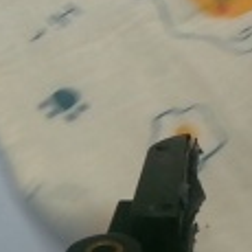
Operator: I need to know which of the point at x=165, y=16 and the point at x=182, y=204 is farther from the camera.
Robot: point at x=165, y=16
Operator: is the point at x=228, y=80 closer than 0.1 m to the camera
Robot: nope
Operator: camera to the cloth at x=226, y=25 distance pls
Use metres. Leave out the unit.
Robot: 0.202
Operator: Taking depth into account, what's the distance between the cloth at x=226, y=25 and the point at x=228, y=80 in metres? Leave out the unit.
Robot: 0.028
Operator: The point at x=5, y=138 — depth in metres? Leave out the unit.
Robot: 0.196
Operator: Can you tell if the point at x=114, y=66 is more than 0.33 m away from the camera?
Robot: nope
